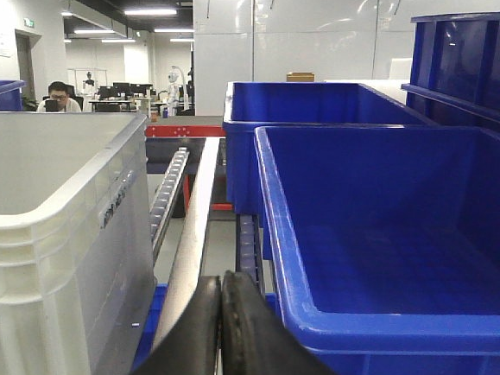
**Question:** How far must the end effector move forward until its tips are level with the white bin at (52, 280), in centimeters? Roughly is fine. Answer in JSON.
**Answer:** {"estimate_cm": 13}

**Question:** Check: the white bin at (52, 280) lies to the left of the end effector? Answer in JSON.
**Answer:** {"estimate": true}

